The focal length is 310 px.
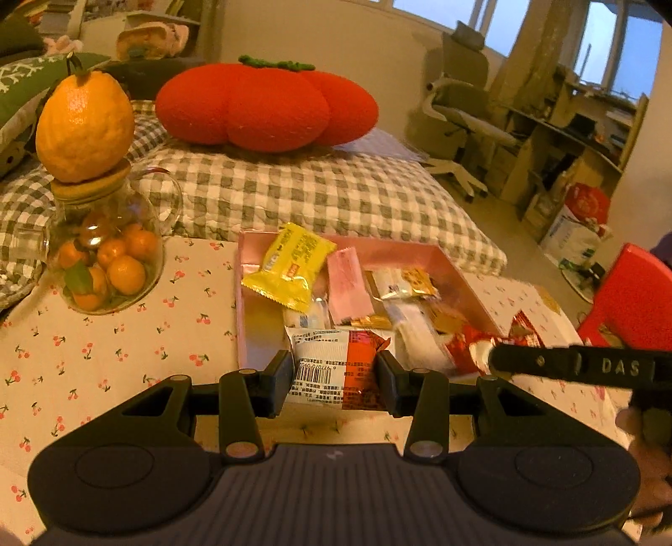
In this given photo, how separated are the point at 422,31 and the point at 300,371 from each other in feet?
7.862

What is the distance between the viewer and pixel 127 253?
0.264 m

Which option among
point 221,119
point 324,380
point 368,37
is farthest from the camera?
point 368,37

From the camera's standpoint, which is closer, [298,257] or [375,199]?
[298,257]

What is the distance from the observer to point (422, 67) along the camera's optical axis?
174.9 cm

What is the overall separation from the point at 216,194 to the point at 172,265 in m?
0.102

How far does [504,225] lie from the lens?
5.485 ft

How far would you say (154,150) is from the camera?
40.8 centimetres

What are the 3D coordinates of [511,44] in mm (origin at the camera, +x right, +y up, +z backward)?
(1400, 1888, -1587)

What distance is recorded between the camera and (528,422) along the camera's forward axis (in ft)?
0.200

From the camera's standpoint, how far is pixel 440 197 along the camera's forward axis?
1.559 feet

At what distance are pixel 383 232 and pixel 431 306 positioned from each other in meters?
0.132

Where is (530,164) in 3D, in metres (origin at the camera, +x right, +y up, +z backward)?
(1.471, 0.899, -1.857)

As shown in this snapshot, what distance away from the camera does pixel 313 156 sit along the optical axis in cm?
46.0

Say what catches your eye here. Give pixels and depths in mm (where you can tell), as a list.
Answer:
- white-and-red packet (336, 370): 143 mm
- checked quilt (315, 192): 394 mm
- yellow packet (290, 265): 288 mm
- pink wrapper (348, 281): 303 mm
- pink box (420, 251): 396 mm
- large orange (84, 126)

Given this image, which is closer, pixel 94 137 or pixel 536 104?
pixel 94 137

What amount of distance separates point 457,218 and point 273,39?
1998 mm

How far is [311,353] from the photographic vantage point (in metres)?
0.148
